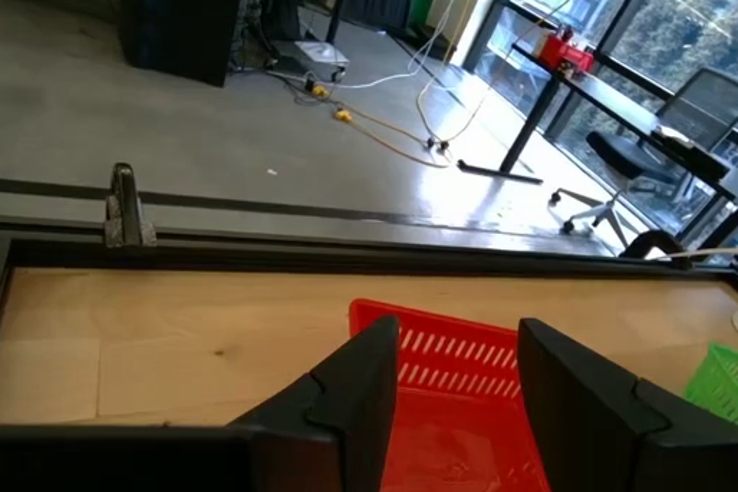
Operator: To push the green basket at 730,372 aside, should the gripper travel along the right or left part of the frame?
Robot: Right.
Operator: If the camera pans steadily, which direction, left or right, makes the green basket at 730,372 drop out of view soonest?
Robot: Left.
